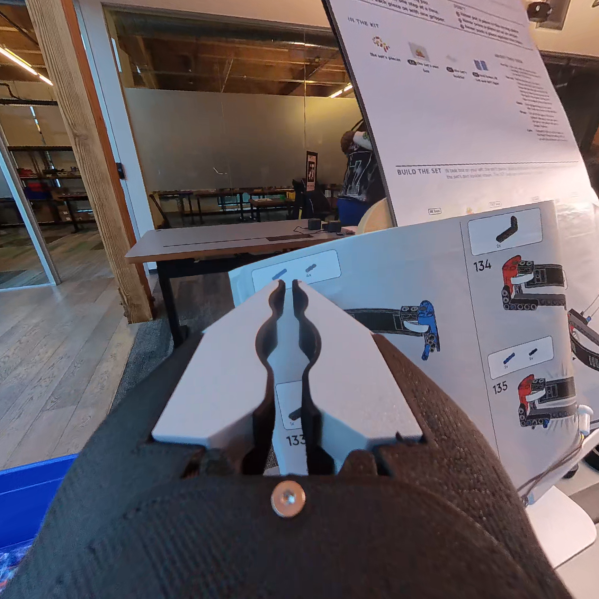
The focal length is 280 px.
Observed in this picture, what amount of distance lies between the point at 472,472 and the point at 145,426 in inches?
2.87

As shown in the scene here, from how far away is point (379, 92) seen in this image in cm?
20.1

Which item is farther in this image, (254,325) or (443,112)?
(443,112)

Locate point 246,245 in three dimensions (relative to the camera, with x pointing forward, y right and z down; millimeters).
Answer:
(1402, -274, -269)

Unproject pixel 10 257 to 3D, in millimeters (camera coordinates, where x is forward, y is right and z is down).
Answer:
(3725, -4003, -570)

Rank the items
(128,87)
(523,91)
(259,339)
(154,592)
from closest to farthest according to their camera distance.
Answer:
(154,592)
(259,339)
(523,91)
(128,87)

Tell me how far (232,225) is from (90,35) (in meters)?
2.215

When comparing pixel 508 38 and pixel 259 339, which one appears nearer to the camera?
pixel 259 339

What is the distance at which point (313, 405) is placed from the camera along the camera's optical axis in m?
0.071

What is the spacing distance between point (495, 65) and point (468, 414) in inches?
12.54

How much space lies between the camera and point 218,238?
5.192ft

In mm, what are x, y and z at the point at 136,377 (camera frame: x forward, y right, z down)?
(1580, -956, 459)

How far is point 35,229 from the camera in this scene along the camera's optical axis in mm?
2782

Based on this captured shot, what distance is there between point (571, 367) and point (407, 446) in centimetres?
22.4

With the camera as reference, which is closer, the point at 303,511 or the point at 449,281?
the point at 303,511

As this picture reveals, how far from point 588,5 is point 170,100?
16.383 feet

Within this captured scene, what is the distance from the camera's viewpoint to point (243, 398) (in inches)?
2.82

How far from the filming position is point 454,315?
6.94 inches

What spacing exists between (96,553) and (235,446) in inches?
1.18

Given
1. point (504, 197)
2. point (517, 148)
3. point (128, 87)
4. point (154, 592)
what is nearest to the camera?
point (154, 592)

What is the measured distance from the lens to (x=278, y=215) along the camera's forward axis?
3.766 metres

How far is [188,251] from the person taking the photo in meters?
1.330

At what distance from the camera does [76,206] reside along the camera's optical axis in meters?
4.753
